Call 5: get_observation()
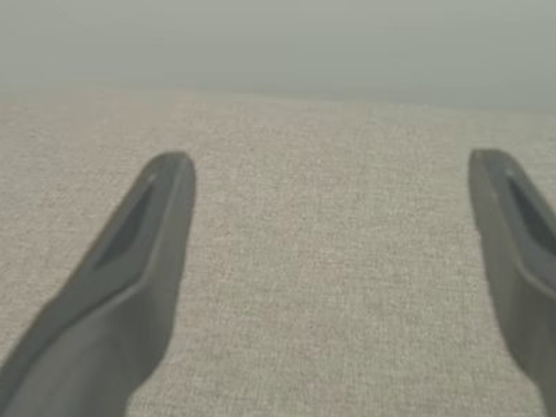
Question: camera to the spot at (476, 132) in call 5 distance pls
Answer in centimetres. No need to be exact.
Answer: 41

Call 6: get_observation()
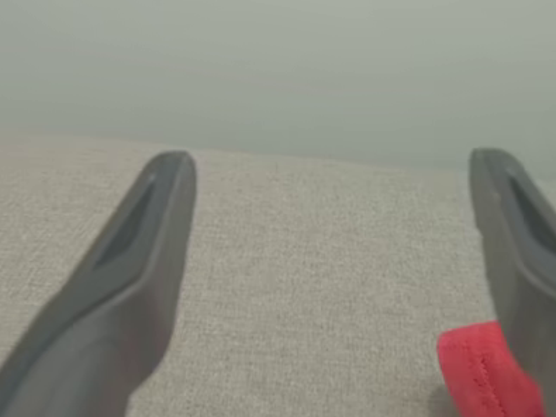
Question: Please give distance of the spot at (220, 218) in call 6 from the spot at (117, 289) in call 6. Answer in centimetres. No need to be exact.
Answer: 31

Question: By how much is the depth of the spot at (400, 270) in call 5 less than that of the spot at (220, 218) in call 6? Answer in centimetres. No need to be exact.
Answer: 8

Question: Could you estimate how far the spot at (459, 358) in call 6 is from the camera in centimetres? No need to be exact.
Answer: 26

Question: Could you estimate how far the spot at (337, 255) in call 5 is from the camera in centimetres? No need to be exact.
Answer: 31

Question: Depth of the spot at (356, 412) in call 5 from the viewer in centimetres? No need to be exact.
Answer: 24

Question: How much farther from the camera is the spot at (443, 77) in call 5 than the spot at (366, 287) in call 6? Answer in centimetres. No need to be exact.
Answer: 39

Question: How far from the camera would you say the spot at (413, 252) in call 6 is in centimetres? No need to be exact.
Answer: 36

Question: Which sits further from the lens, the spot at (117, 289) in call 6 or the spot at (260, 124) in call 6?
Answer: spot at (260, 124) in call 6

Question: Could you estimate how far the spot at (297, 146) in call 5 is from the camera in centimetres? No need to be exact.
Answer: 40

